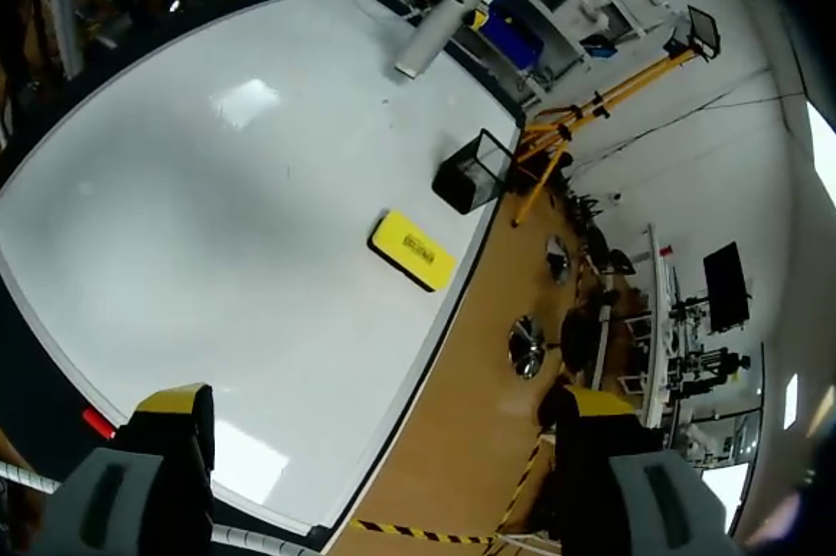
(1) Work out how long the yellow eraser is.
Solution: 11.2 cm.
